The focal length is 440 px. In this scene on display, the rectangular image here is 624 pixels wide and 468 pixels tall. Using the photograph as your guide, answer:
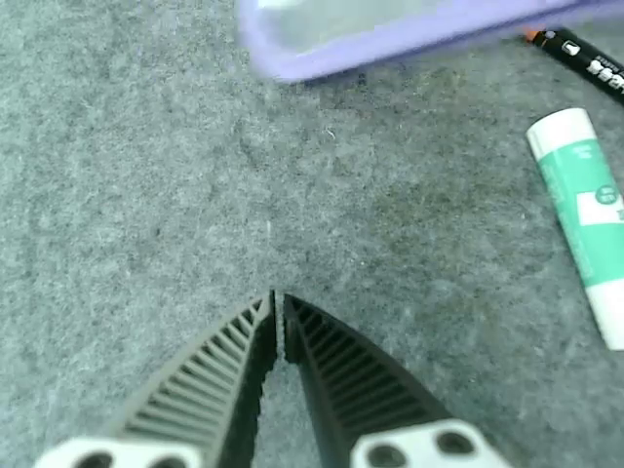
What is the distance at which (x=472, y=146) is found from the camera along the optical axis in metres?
0.169

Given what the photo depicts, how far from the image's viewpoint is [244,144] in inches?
6.77

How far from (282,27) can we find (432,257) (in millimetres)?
114

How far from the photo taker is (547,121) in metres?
0.156

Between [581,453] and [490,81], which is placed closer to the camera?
[581,453]

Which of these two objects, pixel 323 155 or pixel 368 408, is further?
pixel 323 155

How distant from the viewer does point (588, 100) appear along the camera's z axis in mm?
172

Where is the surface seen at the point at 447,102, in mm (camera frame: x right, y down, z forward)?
(54, -51, 174)

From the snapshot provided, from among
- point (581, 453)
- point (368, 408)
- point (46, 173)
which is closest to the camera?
point (368, 408)

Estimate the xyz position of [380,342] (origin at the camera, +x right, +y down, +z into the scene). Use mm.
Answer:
(24, 37, 150)

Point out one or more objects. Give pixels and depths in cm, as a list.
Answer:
- black marker (589, 63): 17.3 cm
- glue stick (581, 204): 14.5 cm

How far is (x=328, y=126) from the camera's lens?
0.173 meters

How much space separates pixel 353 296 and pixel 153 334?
0.071m

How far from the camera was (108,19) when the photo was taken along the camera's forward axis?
190mm

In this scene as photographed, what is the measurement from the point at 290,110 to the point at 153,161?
57 mm

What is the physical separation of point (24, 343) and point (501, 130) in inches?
7.49

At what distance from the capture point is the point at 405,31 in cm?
18.2

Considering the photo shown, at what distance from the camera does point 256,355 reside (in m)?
0.102
